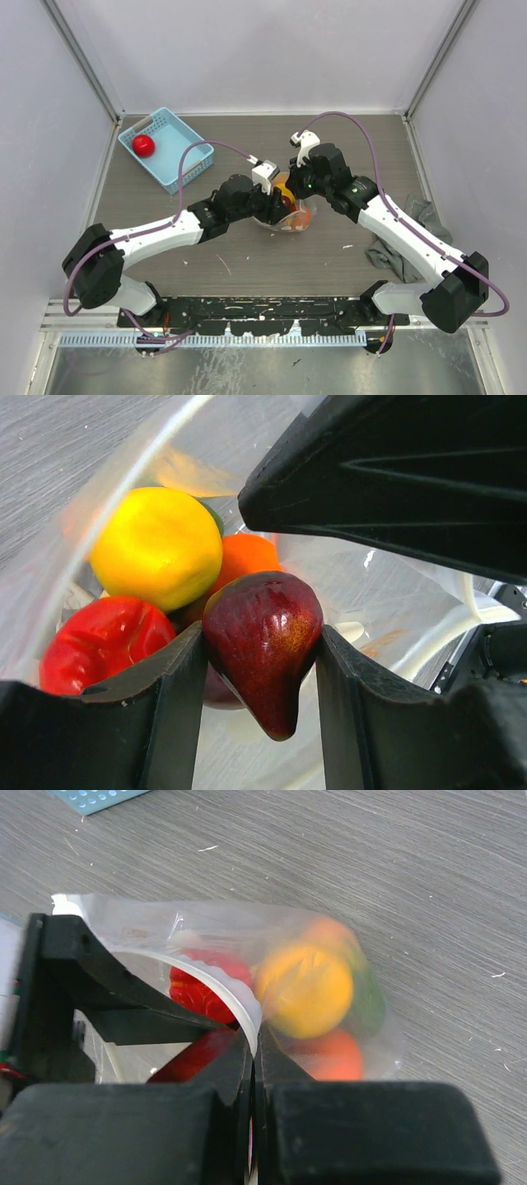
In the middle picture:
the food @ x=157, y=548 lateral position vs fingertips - Left 0.055 m.
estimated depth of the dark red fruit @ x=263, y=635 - 0.114 m.
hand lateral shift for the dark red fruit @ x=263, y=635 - Right 0.002 m.
